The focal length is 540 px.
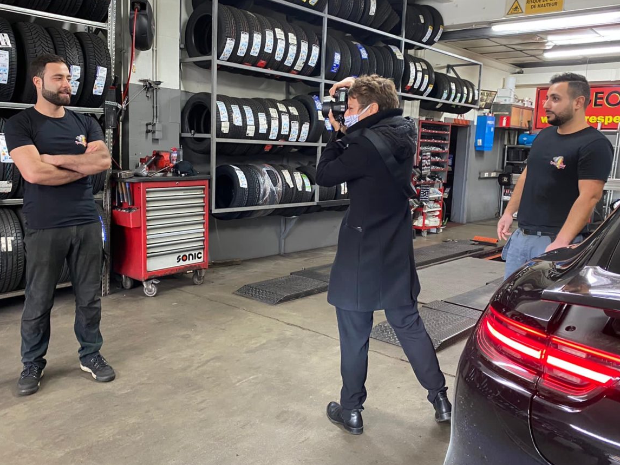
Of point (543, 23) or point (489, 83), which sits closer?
point (543, 23)

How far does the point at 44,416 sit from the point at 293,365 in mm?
1398

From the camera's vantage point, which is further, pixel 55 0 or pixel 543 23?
pixel 543 23

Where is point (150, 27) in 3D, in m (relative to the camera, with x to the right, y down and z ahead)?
(-1.42, -1.82, 4.72)

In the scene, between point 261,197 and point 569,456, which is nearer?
point 569,456

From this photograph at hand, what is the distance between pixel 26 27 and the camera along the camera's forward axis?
3853 millimetres

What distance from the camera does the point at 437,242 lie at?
8.28 metres

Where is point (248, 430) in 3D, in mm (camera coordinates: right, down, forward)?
(-293, 934, 2542)

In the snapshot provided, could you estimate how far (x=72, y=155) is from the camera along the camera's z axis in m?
2.84

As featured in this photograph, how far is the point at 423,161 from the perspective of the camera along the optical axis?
8788 mm

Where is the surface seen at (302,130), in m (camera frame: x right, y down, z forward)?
(-0.08, -1.15, 6.06)

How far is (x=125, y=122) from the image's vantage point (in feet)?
16.0

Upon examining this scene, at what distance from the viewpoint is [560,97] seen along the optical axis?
9.38 ft

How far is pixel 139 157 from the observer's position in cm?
498

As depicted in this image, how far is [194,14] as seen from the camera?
5.30m

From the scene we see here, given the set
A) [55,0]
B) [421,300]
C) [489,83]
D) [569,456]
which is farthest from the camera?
[489,83]

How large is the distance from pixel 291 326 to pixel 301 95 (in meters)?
3.35

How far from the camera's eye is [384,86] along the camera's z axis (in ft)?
7.66

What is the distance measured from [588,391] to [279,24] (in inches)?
210

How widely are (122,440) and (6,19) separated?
330 cm

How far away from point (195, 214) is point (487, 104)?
25.4ft

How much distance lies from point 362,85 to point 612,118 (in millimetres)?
5724

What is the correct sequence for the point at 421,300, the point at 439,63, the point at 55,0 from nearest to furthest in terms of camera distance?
the point at 55,0, the point at 421,300, the point at 439,63
